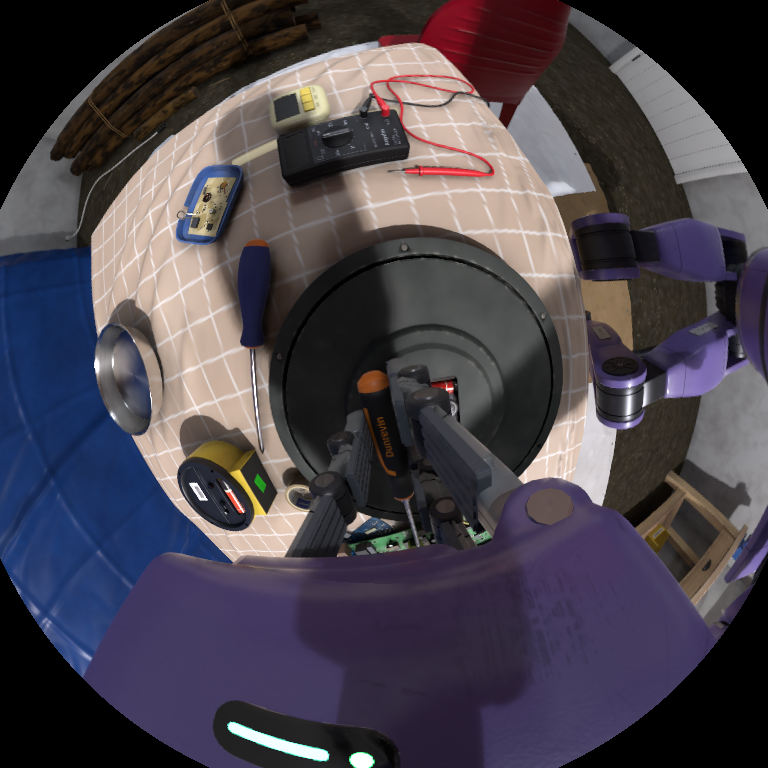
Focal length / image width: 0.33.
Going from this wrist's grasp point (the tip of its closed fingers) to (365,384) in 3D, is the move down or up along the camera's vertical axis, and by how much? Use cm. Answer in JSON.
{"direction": "up", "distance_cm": 2.9}

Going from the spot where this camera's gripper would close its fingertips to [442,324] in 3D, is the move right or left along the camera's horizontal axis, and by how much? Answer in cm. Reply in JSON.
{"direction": "right", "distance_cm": 4.6}

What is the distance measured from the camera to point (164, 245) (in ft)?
0.612

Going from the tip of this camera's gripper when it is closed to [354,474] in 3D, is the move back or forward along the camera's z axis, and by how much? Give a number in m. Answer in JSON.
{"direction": "back", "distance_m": 0.045}

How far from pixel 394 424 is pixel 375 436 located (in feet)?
0.044

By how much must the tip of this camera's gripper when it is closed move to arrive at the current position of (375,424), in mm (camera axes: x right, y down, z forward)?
(-6, -6, -2)

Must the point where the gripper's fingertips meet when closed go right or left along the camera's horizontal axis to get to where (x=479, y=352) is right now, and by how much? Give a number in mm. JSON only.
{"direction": "right", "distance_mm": 77}

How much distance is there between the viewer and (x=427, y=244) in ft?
0.583

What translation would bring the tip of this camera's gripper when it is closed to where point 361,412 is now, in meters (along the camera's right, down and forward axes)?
(-0.014, -0.012, 0.010)

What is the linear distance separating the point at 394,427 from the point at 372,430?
1.3 centimetres

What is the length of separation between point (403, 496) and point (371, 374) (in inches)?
3.47

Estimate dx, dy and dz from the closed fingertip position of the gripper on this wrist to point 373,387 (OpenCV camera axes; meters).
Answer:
(-0.006, -0.027, -0.008)

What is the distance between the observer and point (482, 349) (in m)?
0.195

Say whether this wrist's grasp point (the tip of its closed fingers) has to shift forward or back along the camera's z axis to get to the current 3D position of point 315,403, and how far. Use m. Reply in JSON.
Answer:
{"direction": "forward", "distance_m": 0.070}

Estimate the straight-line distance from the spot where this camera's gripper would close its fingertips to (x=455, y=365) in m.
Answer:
0.088

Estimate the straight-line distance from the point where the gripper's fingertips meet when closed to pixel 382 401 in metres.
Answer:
0.020

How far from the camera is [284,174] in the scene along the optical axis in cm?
15.6

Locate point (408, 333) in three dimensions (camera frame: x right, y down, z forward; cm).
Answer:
(1.9, -3.9, 19.2)

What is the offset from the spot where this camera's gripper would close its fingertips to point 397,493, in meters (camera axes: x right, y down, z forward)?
(0.009, 0.046, 0.019)

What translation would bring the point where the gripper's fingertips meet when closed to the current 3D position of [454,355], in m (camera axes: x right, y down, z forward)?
(0.055, -0.051, 0.049)
